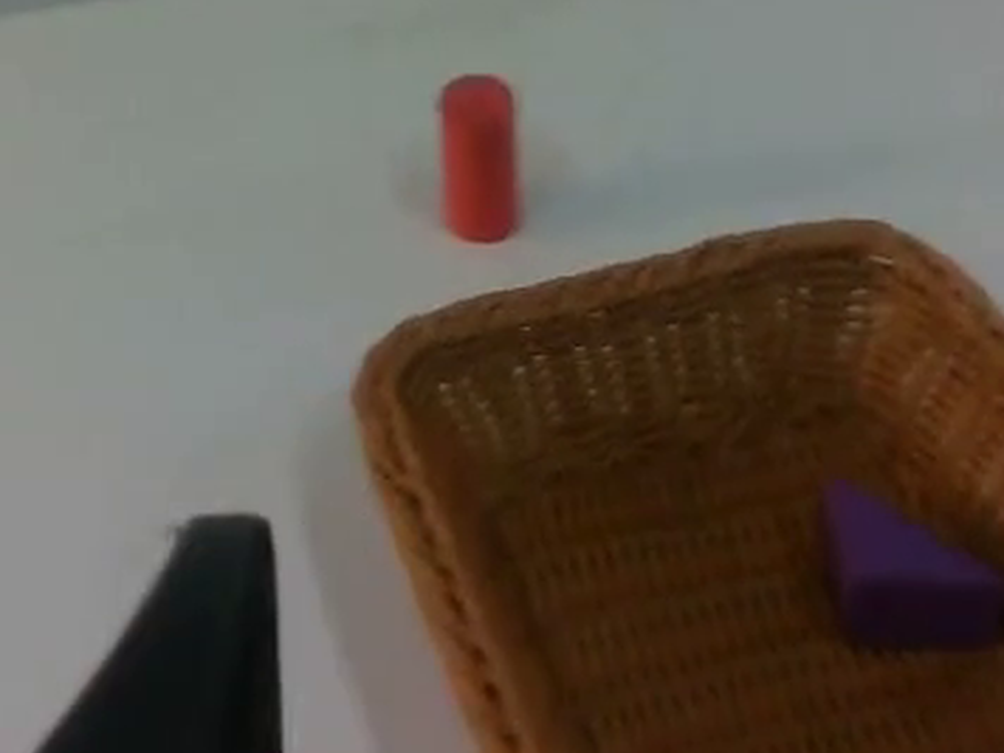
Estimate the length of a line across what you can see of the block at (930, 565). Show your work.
Actual size ≈ 4.2 cm
Edges: (833, 565), (988, 565)
Size in pixels = 988 - 833 = 155 px
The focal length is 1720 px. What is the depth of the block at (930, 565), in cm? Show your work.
Distance from the camera = focal length · actual size / size in pixels = 1720 · 4.2 / 155 = 46.6 cm
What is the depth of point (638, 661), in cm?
50.9
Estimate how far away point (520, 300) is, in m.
0.550
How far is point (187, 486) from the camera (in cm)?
58.2
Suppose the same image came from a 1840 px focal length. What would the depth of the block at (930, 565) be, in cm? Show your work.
Distance from the camera = focal length · actual size / size in pixels = 1840 · 4.2 / 155 = 49.9 cm
